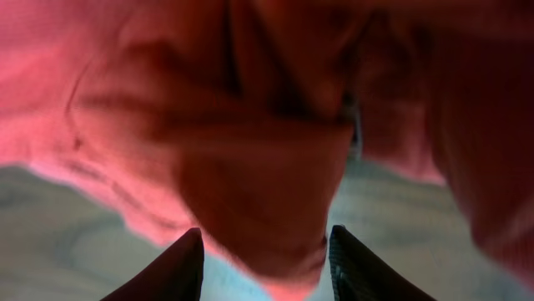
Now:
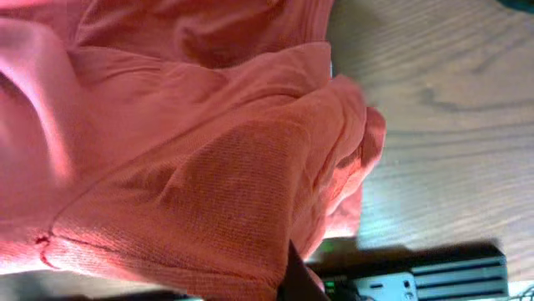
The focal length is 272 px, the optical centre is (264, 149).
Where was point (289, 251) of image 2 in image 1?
on the gripper
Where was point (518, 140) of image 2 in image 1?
out of view
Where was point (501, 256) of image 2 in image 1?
out of view
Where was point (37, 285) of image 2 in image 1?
out of view
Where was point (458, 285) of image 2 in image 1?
out of view
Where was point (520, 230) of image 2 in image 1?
out of view
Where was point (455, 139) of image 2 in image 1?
out of view
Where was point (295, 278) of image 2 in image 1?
on the gripper
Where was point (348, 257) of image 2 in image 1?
out of view
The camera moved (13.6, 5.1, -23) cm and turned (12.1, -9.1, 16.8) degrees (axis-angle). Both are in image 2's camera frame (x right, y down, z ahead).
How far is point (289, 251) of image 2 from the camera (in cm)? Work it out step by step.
In image 1: it moves with the camera, so can't triangulate
Depth ≈ 7.4 cm
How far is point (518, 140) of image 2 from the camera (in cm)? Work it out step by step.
In image 1: out of view, so can't triangulate
Depth ≈ 28.9 cm
